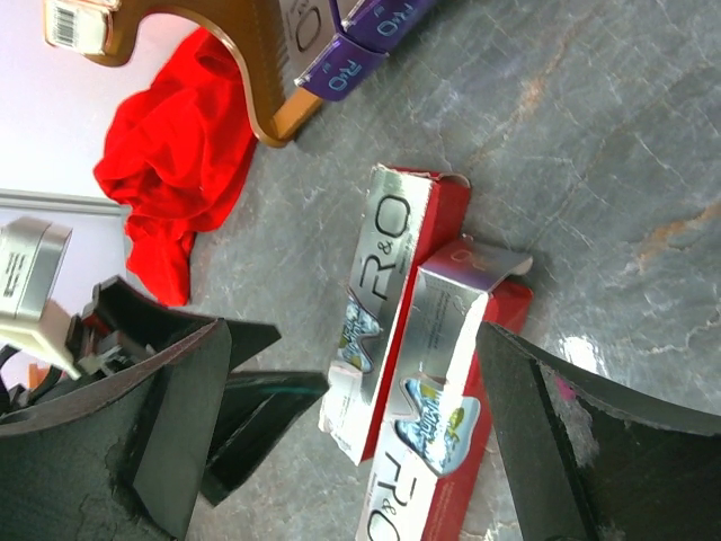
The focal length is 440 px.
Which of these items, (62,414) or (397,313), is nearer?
(62,414)

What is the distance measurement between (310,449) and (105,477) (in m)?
0.338

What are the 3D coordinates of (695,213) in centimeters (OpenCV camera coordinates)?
(14.1, -2.4, 18.2)

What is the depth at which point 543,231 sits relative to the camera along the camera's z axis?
0.231 metres

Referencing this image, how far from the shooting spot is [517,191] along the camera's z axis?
0.794 feet

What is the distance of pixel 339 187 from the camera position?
358mm

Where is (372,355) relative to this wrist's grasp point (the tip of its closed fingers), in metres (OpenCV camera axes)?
(0.010, 0.031, 0.122)

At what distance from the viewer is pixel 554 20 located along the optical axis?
0.225 meters

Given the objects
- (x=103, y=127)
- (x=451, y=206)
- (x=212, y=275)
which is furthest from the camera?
(x=103, y=127)

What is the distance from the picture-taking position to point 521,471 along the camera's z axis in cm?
11.2

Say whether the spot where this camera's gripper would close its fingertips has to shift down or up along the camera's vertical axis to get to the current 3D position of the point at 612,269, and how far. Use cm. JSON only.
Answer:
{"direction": "up", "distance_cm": 2.2}

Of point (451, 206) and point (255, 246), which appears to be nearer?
point (451, 206)

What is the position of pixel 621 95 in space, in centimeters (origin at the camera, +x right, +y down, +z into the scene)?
(12.2, -8.2, 20.2)

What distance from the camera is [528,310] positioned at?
9.32 inches

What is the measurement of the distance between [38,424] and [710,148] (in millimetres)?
235

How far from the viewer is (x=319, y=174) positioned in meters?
0.379

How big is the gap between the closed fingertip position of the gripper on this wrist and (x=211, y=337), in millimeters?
46

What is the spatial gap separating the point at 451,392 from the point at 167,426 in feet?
0.521

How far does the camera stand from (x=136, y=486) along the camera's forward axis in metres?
0.087

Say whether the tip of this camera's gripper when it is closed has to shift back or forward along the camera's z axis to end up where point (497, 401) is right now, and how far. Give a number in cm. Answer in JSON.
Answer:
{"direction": "back", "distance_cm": 1.9}

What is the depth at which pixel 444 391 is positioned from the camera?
23.0 cm

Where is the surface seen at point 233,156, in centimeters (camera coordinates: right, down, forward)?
(-13.4, -12.4, 47.1)

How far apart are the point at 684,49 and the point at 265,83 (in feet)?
1.041

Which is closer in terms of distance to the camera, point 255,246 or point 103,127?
point 255,246

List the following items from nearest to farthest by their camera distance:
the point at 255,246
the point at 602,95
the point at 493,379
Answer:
the point at 493,379
the point at 602,95
the point at 255,246

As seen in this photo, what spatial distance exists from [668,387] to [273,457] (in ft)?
1.181

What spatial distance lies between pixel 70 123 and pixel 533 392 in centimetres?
80.5
